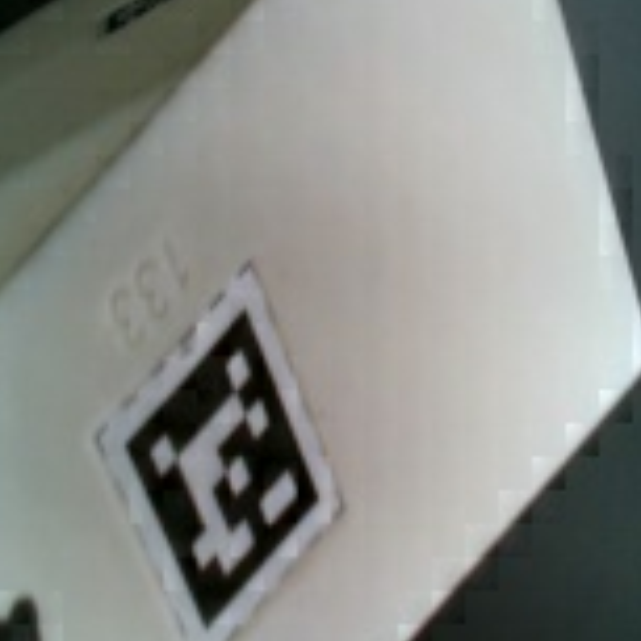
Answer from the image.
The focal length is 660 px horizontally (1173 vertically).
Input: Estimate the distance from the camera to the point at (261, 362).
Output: around 9.2 centimetres
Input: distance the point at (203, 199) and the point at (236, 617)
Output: around 3.5 centimetres
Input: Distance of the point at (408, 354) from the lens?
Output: around 9.5 centimetres
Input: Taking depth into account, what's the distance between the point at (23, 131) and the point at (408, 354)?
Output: around 6.7 centimetres
